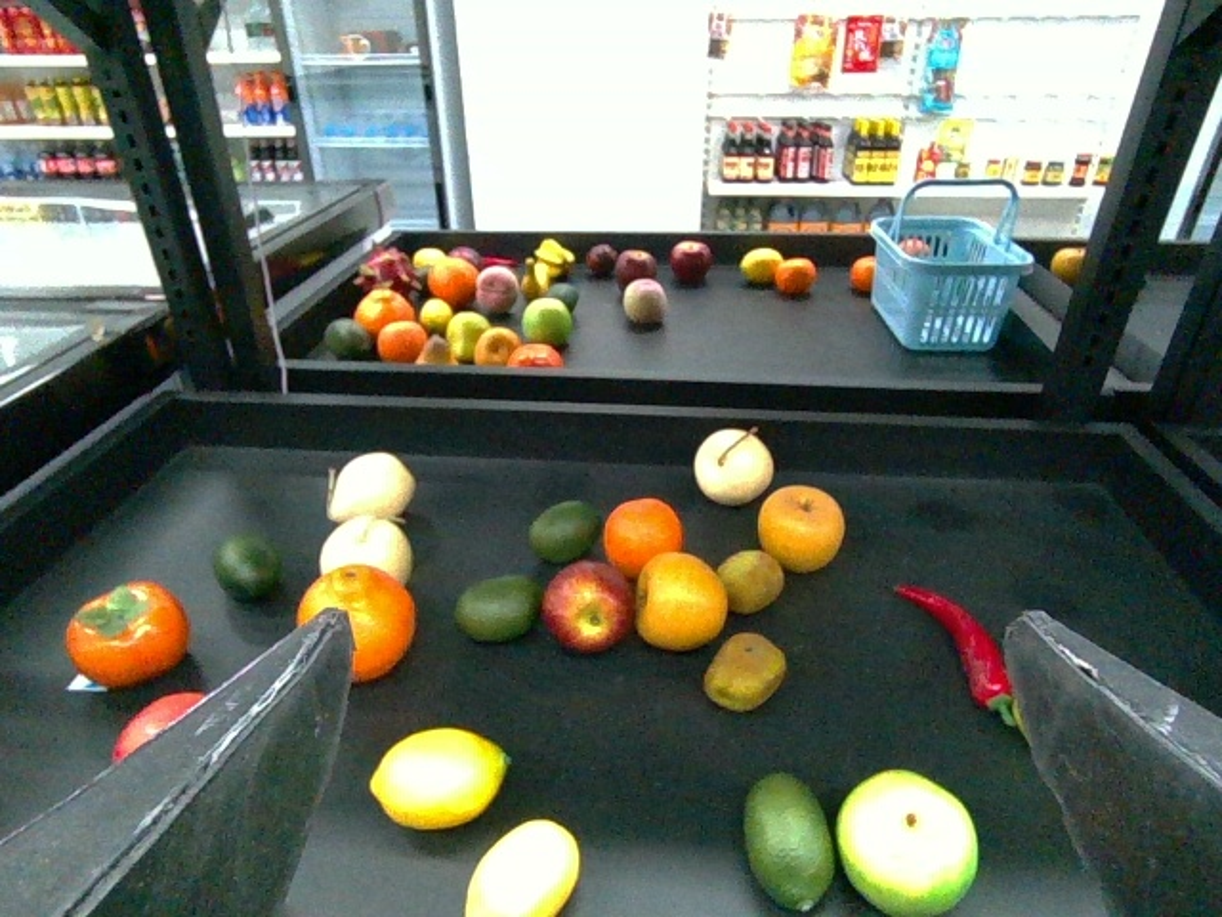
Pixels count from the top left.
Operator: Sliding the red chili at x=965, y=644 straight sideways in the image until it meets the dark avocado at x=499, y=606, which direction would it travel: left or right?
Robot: left
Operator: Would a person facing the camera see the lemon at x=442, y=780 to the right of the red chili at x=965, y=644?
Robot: yes
